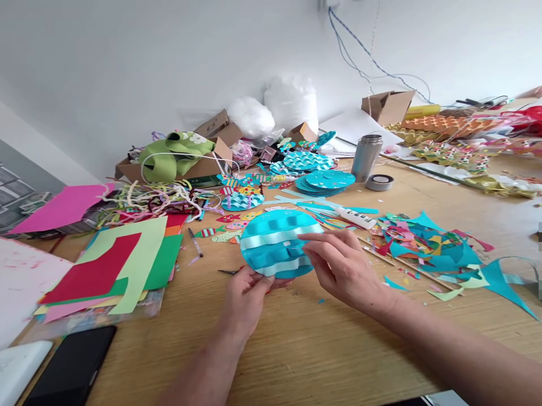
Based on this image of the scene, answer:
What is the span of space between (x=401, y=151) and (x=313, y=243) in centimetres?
80.3

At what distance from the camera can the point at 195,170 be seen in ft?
1.869

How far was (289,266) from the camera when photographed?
0.935 ft

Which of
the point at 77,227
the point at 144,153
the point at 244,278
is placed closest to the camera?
the point at 244,278

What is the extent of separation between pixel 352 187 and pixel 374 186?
0.057 m

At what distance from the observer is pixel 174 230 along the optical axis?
1.612 ft

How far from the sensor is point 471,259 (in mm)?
308

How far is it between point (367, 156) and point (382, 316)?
0.505m

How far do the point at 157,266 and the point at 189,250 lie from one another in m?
0.073

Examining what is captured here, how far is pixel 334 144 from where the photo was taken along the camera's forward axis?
806 millimetres

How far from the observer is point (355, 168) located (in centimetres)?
56.8

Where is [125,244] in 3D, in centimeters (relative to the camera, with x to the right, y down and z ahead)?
(-38.5, 14.5, 45.9)

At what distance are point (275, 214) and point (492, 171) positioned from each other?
0.726 m

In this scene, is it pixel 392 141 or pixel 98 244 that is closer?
pixel 98 244

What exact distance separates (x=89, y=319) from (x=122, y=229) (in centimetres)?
28.4

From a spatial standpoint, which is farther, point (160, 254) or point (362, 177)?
point (362, 177)

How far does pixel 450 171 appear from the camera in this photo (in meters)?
0.566

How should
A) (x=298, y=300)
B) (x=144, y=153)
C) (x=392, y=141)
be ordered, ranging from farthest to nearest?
(x=392, y=141)
(x=144, y=153)
(x=298, y=300)

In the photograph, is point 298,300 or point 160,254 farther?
point 160,254

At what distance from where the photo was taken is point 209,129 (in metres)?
0.902

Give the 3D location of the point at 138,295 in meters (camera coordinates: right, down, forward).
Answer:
(-0.251, 0.234, 0.330)

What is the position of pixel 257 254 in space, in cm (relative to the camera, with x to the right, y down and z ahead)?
(-2.2, 10.9, 28.2)

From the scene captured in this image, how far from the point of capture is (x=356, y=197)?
0.527 meters
